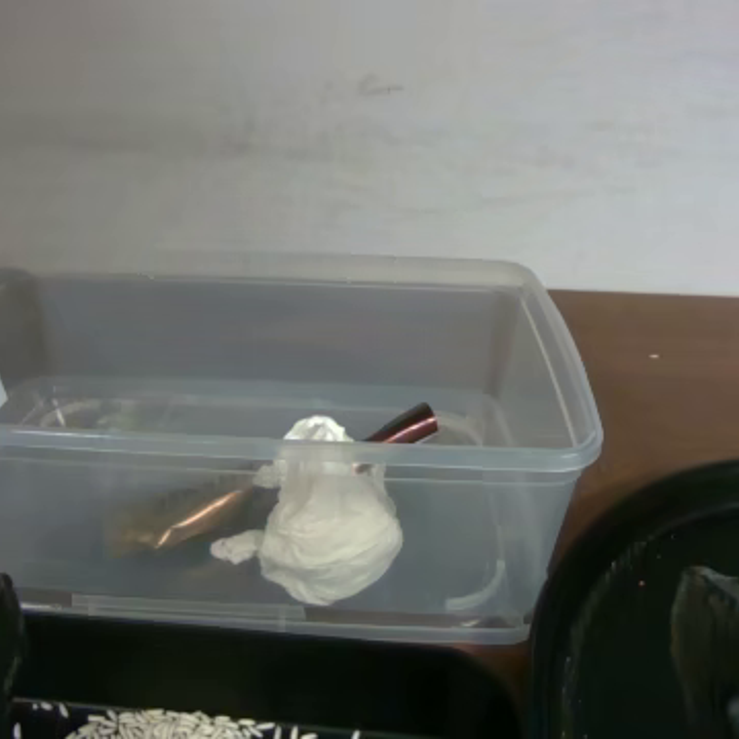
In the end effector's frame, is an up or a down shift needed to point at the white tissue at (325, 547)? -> Shift down.
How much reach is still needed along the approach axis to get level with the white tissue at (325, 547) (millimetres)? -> 145 mm.
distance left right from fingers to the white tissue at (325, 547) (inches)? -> About 0.4 in to the left, I think.
